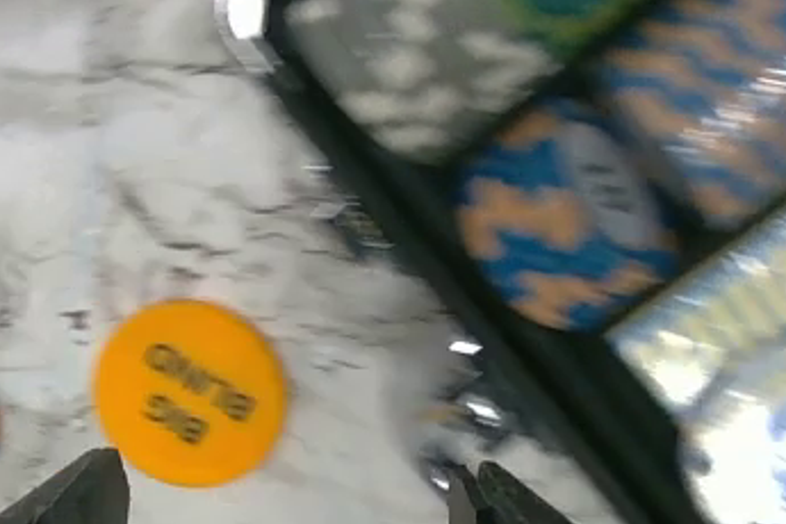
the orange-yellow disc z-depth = 8.7 inches.
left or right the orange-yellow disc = Left.
